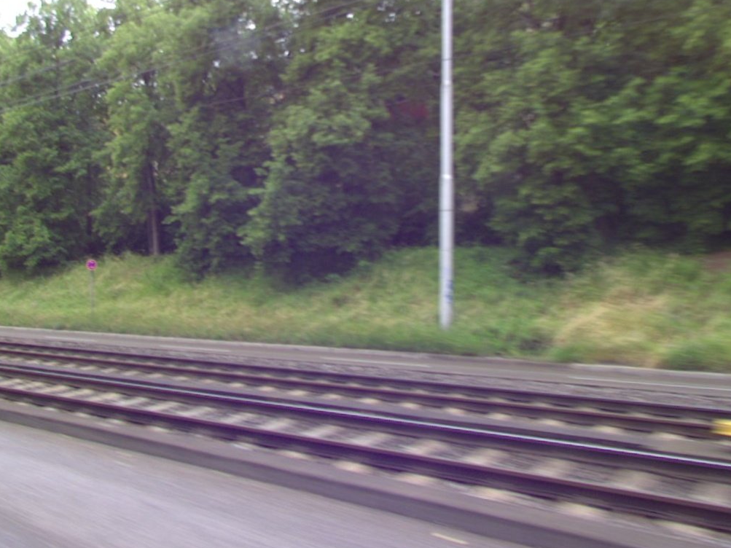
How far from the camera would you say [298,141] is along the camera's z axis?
2586 cm

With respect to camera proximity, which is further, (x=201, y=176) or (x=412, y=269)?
(x=201, y=176)

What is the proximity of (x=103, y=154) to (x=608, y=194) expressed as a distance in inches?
1012

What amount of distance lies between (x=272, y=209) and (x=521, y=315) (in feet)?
31.3

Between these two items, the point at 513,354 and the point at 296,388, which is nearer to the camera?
the point at 296,388

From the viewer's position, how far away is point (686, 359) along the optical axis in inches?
700

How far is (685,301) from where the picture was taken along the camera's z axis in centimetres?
2045

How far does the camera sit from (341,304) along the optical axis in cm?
2595

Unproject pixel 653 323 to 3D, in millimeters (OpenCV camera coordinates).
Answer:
(7408, 1255, 19757)

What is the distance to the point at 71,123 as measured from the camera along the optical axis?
3920cm

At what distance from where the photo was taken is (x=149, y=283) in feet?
106

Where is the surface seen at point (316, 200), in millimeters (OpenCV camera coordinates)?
(-1835, -2612, 26728)

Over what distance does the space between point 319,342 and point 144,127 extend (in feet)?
50.8

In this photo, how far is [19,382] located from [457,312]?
1403 cm

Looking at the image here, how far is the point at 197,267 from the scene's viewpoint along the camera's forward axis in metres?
31.6

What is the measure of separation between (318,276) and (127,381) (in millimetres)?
16239

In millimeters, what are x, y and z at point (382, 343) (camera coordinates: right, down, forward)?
(473, 2041, 22033)

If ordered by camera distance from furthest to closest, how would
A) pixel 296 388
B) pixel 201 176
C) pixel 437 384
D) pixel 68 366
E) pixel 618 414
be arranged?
pixel 201 176 > pixel 68 366 > pixel 437 384 > pixel 296 388 > pixel 618 414

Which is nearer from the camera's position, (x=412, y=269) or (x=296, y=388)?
(x=296, y=388)

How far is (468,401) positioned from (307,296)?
16317 mm

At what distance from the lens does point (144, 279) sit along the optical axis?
32877mm

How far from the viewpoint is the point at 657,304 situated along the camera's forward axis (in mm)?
20732

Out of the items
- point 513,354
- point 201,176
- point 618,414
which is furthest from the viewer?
point 201,176
